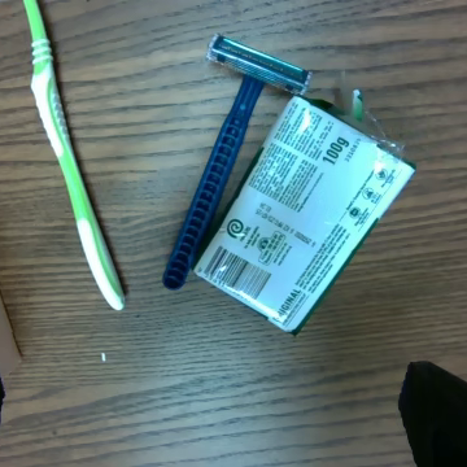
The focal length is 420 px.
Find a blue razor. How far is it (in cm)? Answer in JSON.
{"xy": [263, 69], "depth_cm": 17.2}
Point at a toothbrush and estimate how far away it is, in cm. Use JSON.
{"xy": [44, 82], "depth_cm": 18.9}
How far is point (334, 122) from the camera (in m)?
0.162
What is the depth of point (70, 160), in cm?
19.8
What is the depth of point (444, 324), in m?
0.202
